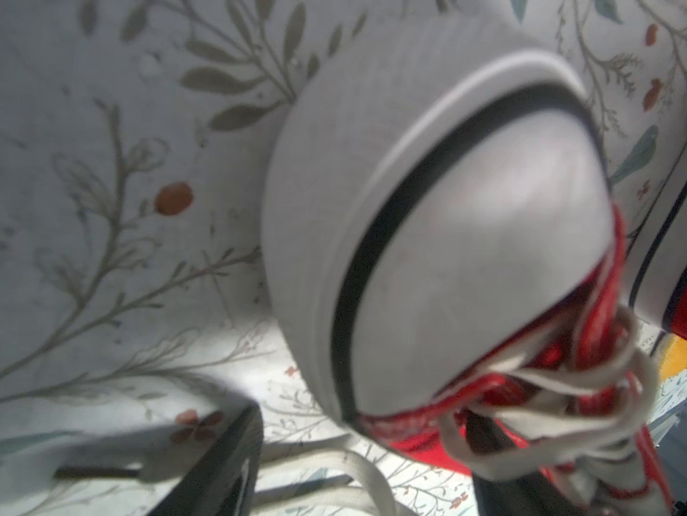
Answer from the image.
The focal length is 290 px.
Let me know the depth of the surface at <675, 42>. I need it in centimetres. 10.5
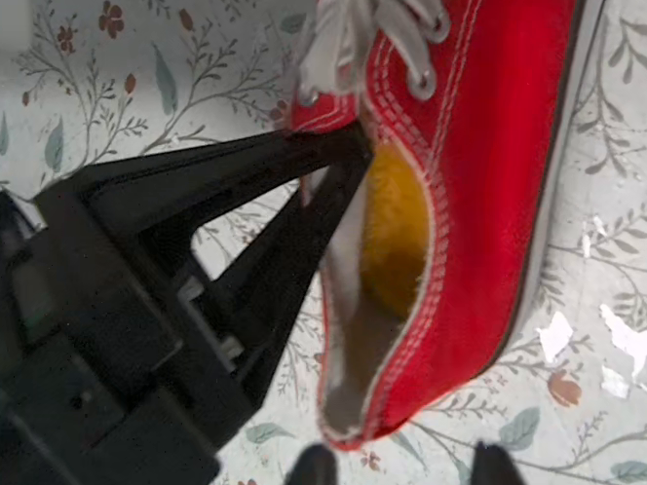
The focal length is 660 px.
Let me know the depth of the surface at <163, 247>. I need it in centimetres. 17.5
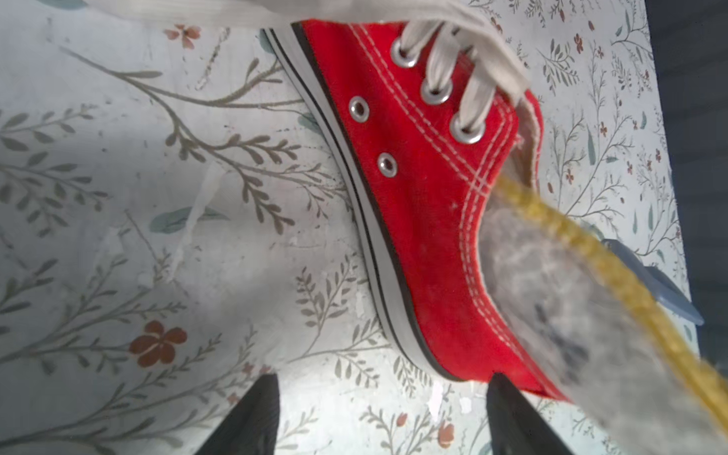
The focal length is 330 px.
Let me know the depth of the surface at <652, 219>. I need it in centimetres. 35.6
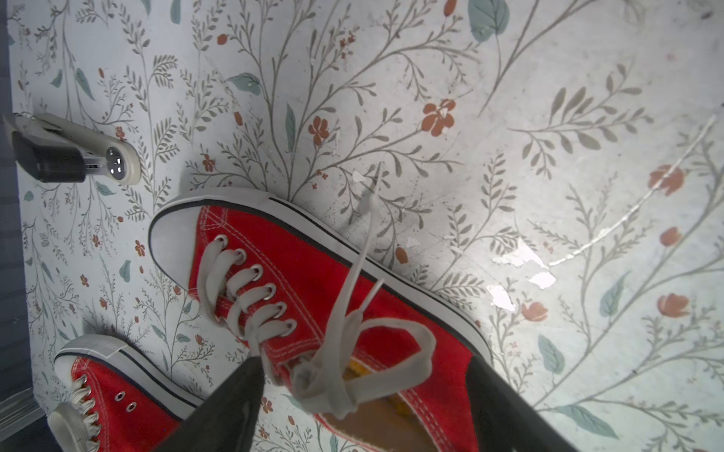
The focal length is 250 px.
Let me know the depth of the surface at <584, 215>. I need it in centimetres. 12.6
